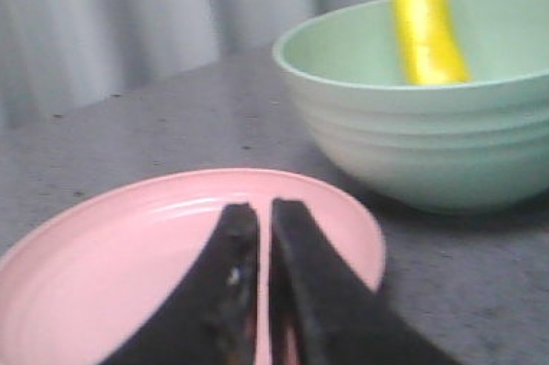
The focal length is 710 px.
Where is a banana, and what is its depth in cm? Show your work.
Pixel: (431, 55)
Opposite edges: (397, 26), (449, 11)
Span in the image = sqrt((449 - 397)^2 + (26 - 11)^2) = 54 px
Physical span ≈ 3.6 cm
Depth = focal length * physical span / span in the image = 710 * 3.6 / 54 = 47.3 cm
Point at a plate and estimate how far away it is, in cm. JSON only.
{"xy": [89, 275], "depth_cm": 38.7}
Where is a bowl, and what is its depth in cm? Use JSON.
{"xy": [485, 142], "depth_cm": 33.9}
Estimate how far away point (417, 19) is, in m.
0.47
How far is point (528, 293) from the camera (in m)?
0.33
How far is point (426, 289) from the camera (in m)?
0.34
